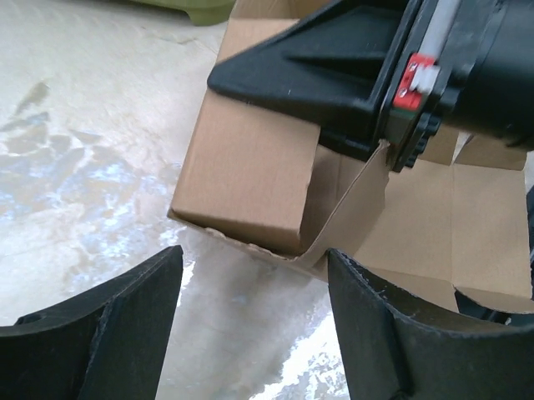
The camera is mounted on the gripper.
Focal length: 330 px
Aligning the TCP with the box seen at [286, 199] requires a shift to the right.
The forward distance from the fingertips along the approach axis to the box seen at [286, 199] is 0.008 m.
